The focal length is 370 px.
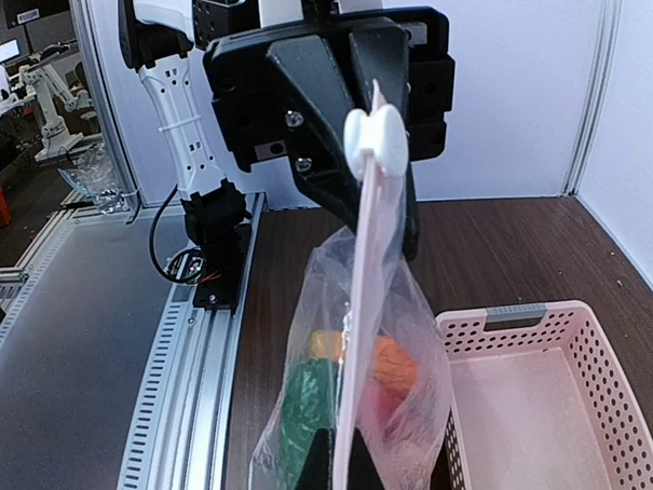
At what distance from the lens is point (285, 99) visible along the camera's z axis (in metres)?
0.12

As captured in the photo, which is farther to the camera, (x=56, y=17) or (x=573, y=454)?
(x=56, y=17)

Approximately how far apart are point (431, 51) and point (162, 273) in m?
0.53

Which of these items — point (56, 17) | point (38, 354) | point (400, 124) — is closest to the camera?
point (400, 124)

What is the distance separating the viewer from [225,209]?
0.49 metres

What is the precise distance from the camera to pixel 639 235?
1.728ft

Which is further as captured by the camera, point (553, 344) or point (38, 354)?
point (38, 354)

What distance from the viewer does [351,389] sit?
0.06 metres

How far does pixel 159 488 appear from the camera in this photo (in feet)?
1.02

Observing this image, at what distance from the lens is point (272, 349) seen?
1.515 feet

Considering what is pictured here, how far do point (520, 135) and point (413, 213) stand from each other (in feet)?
2.43

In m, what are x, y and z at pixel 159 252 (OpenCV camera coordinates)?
(-0.309, 0.012, 0.630)

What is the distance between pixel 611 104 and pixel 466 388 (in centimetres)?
65.9

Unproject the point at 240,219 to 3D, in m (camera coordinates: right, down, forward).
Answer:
(-0.127, -0.037, 0.527)

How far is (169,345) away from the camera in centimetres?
46.6

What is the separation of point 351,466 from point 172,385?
42.3 cm

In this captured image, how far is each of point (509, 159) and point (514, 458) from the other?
2.005ft

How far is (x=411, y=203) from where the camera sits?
8.9 cm

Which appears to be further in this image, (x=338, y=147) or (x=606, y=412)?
(x=606, y=412)

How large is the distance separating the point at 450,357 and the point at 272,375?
0.727 feet

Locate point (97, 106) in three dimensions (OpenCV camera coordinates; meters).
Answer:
(-0.454, -0.273, 0.592)

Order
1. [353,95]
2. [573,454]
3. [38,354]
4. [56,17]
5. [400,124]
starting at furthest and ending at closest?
[56,17] > [38,354] > [573,454] > [353,95] > [400,124]

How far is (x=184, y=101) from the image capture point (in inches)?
16.72
